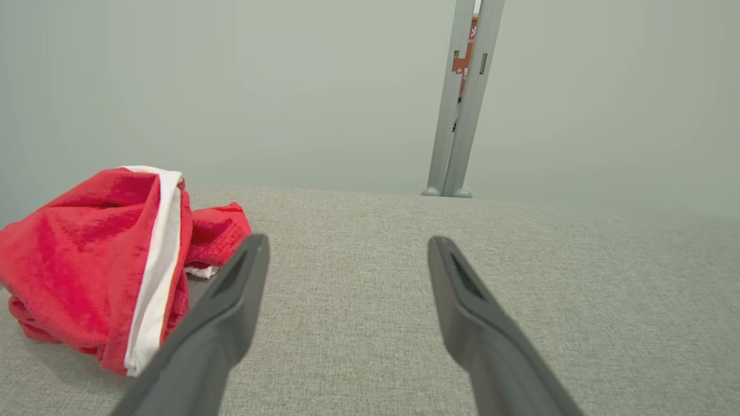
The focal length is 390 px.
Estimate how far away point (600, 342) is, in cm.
25.9
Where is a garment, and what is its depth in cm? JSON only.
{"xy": [88, 262], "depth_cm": 24.1}
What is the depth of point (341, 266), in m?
0.323
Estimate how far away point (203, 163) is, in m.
0.776
